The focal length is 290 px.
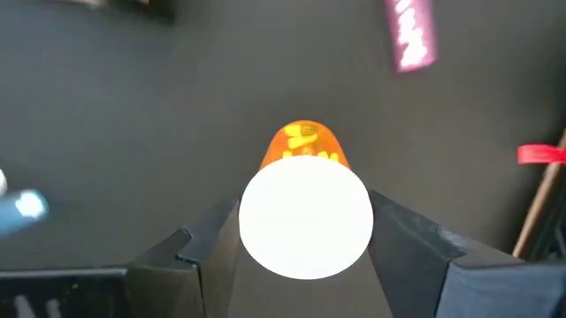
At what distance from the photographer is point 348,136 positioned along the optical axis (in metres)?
0.23

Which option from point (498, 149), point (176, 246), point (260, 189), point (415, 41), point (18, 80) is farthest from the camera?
point (18, 80)

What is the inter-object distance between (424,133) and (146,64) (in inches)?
9.07

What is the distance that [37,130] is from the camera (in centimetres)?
26.3

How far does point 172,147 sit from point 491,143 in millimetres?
256

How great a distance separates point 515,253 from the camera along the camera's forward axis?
0.23 meters

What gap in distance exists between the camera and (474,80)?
0.21m

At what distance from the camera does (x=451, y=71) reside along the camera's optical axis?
0.21 m

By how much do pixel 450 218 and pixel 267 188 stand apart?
0.21 m

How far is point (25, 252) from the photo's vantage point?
297 mm

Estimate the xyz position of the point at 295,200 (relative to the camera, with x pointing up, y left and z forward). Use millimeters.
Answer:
(-13, -4, 92)

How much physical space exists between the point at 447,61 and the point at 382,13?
5.9cm

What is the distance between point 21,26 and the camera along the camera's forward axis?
9.59 inches

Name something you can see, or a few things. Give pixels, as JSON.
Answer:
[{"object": "orange medicine bottle", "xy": [304, 145]}]

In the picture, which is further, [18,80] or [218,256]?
[18,80]

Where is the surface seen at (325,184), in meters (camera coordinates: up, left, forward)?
(-0.008, -0.013, 0.090)

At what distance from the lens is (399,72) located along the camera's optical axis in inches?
8.52

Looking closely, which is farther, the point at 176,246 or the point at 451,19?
the point at 451,19
